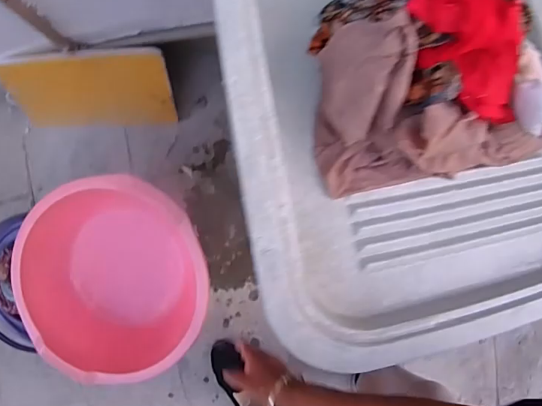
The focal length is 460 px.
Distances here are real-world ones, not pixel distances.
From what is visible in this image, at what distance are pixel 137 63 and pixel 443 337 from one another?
794 mm

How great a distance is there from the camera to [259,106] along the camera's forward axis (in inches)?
14.99

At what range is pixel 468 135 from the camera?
36.2cm

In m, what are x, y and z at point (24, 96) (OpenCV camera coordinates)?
(-0.588, -0.248, 0.966)

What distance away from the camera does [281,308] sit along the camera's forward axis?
383 millimetres

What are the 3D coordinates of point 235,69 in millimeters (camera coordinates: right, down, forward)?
(-30, -111, 374)

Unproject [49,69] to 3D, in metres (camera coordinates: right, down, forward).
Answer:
(-0.478, -0.283, 0.882)

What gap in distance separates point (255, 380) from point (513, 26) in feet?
1.687

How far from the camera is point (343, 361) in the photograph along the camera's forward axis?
1.247 ft

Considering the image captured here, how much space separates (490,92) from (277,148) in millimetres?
193

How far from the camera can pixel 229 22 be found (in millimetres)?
374

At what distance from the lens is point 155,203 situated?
71.0cm

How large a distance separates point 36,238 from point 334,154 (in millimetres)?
544

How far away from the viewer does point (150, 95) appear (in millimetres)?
1004

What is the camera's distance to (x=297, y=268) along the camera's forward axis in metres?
0.385

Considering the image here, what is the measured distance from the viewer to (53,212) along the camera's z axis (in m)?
0.702
